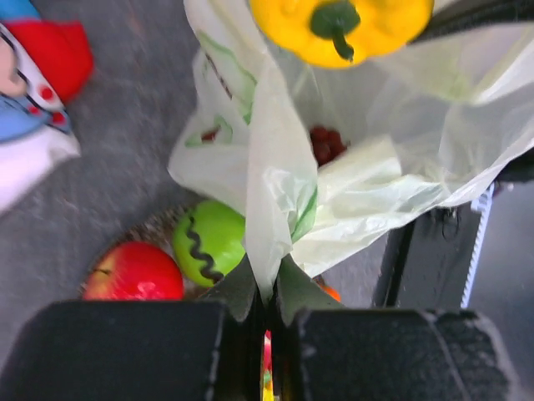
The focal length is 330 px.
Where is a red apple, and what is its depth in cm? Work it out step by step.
Location: (136, 271)
Edges: (93, 270), (178, 270)
Size in pixels = 178 - 93 = 85 px
True size ~ 7.7 cm
Distance from the camera = focal length * true size / size in pixels = 330 * 7.7 / 85 = 29.9 cm
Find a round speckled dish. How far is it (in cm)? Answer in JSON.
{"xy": [154, 231], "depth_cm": 33.6}
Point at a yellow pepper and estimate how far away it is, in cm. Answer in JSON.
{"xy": [332, 33], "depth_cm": 13.3}
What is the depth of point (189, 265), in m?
0.291
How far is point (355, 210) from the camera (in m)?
0.184
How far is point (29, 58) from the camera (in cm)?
28.1
